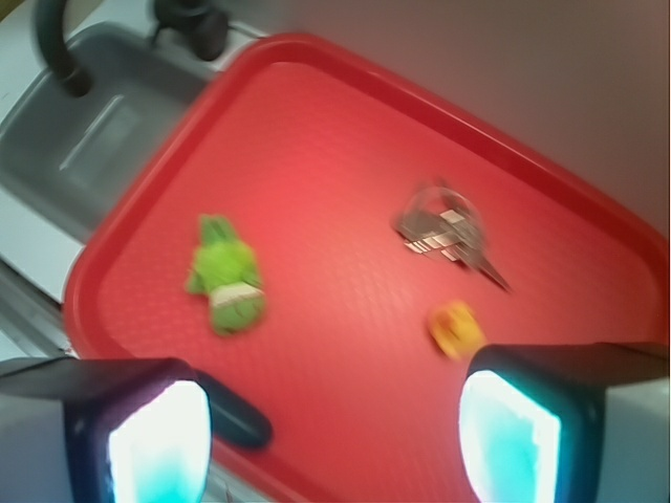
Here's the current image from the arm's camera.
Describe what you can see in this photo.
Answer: A red tray holds a small green plush toy, a bunch of keys, a small yellow-orange object and a dark rounded object partly hidden near the bottom. Two gripper fingers with glowing blue-green pads reach in from the bottom edge. At the upper left there is a grey basin that looks like a toy sink, with a dark tap over it.
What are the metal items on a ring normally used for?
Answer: Opening locks
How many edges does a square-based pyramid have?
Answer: Eight
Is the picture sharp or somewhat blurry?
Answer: Somewhat blurry
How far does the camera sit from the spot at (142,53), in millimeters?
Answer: 296 mm
